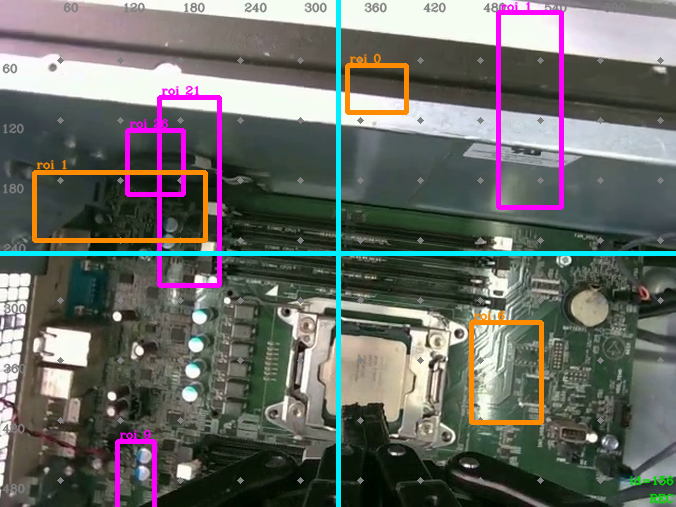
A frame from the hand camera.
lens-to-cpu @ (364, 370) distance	218 millimetres.
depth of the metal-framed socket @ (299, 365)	223 millimetres.
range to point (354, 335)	221 millimetres.
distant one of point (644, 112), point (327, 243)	Point (327, 243).
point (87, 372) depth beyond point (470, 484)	110 millimetres.
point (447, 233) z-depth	225 millimetres.
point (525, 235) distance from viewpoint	227 millimetres.
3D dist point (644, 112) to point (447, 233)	147 millimetres.
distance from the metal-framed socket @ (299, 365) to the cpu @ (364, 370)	35 millimetres.
